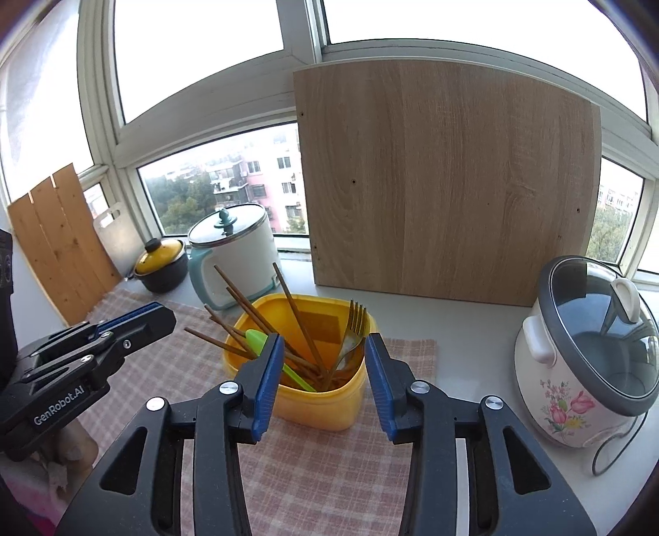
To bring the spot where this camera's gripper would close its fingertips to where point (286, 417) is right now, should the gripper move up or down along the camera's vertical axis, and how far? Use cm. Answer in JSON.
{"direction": "down", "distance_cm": 14.5}

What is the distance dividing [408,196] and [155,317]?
0.371 meters

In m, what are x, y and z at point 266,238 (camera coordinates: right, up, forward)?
(-0.113, 0.068, 0.477)

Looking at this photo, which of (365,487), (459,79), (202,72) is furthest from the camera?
(202,72)

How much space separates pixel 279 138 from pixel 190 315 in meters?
0.429

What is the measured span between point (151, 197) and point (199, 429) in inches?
36.43

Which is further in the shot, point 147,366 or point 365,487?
point 147,366

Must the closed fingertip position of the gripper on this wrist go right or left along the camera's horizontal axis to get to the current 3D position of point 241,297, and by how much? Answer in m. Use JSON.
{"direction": "left", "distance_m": 0.092}

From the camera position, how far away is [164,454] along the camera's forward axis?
0.048 meters

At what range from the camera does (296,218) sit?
61.7cm

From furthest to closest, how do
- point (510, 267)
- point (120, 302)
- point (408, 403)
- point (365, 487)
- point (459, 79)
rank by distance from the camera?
point (120, 302), point (510, 267), point (459, 79), point (365, 487), point (408, 403)

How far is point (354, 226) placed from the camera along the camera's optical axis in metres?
0.430

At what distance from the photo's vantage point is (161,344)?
0.427 meters

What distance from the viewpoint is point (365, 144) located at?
354 mm

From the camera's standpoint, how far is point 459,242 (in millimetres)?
377

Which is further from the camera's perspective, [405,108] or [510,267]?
[510,267]

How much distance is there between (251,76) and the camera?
356 mm

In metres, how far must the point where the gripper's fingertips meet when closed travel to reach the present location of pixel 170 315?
0.100

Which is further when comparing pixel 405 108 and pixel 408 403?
pixel 405 108

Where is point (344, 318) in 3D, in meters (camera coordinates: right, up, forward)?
(0.022, -0.049, 0.280)

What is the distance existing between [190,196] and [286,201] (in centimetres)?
32.7

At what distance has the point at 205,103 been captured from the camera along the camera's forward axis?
0.407 meters

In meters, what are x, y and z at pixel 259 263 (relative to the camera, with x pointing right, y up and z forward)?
(-0.125, 0.020, 0.473)

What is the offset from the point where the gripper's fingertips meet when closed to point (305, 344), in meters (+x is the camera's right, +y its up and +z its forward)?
(-0.027, -0.057, 0.199)

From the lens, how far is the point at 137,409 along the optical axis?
1.004ft

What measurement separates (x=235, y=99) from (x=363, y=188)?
313 millimetres

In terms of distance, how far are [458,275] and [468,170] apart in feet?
0.598
